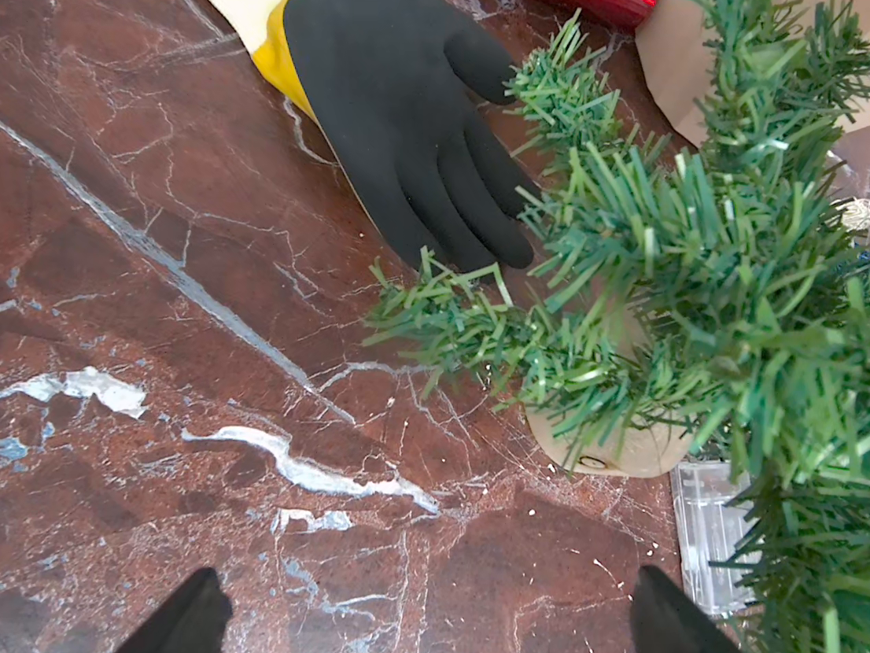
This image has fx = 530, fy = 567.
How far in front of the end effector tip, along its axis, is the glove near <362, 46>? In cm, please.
23.5cm
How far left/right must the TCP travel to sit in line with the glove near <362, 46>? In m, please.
left by 0.032m
